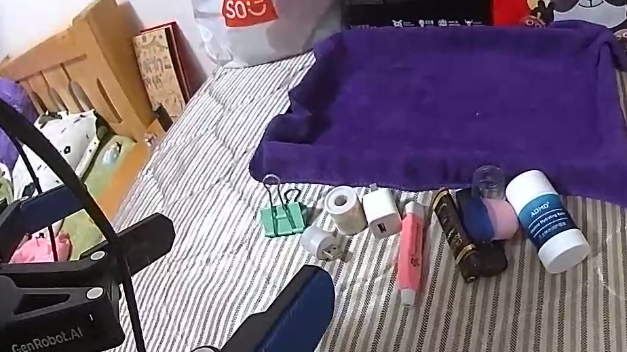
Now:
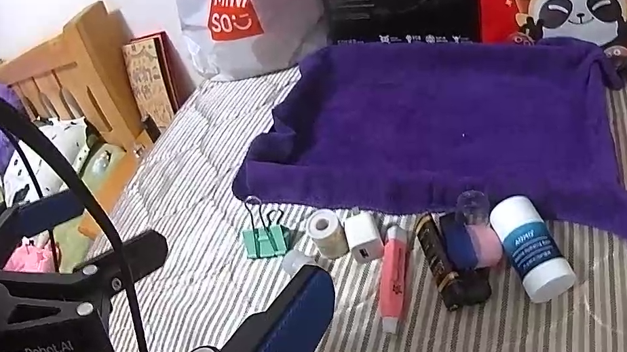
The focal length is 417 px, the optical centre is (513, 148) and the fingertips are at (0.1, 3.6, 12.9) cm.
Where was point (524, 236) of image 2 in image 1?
[539, 208]
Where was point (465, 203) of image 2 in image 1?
[481, 178]
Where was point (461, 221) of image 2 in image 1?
[477, 195]
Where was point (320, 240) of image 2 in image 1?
[339, 215]
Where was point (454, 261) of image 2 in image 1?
[471, 234]
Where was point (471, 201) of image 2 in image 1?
[487, 176]
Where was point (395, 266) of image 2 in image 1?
[413, 239]
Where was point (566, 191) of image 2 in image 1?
[579, 167]
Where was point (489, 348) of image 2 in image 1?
[506, 318]
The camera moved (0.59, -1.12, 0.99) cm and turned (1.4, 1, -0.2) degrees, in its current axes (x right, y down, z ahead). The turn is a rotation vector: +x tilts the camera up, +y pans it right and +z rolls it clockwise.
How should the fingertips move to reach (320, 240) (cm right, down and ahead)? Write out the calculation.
Same point in image 1: (339, 215)
Lens distortion: too large to triangulate
Depth by eye: about 29.2 cm
Right of the camera: about -14.9 cm
Down from the camera: about 7.1 cm
Offset = (right, down, depth) - fingertips = (-14.9, 7.1, 29.2) - (0.1, 3.6, 12.9) = (-15.0, 3.5, 16.3) cm
Between the fingers? no
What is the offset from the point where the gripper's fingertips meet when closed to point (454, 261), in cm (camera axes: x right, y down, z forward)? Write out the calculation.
Same point in image 1: (471, 234)
Lens distortion: too large to triangulate
Depth by eye: about 28.8 cm
Right of the camera: about -4.2 cm
Down from the camera: about 8.1 cm
Offset = (right, down, depth) - fingertips = (-4.2, 8.1, 28.8) - (0.1, 3.6, 12.9) = (-4.3, 4.5, 15.9) cm
Between the fingers? no
